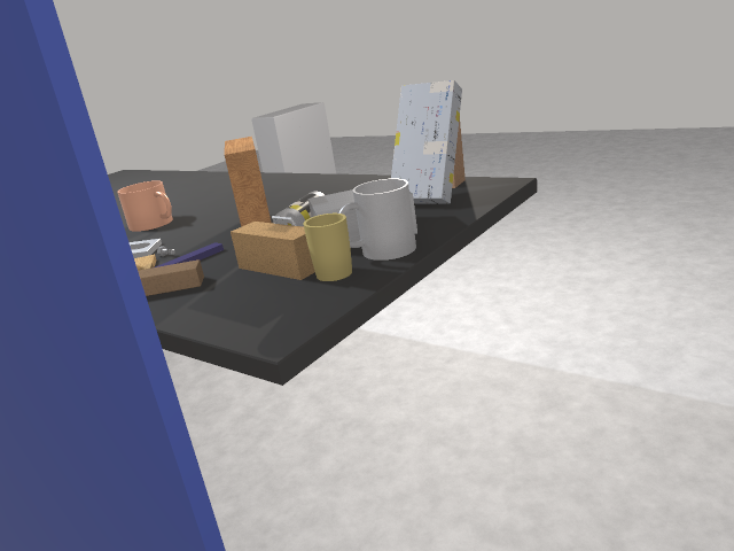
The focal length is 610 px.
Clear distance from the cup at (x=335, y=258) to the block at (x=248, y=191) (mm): 210 mm
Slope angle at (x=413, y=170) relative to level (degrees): 60°
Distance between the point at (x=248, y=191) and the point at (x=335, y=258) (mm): 283 mm
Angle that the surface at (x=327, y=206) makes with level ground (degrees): 2°
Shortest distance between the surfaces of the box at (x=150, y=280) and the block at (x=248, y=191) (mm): 141 mm
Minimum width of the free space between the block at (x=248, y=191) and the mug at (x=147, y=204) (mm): 153 mm
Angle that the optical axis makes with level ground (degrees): 22°
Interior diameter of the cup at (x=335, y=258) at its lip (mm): 53 mm
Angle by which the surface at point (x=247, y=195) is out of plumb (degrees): 0°
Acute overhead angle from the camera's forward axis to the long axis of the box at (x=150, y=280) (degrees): 87°
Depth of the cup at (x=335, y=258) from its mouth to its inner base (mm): 77 mm
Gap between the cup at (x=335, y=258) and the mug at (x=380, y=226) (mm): 5 mm
